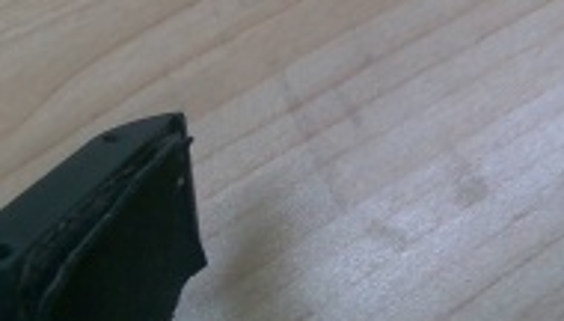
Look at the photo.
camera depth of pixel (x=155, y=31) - 13.2 centimetres
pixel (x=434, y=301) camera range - 10.5 centimetres
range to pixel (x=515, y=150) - 10.8 centimetres
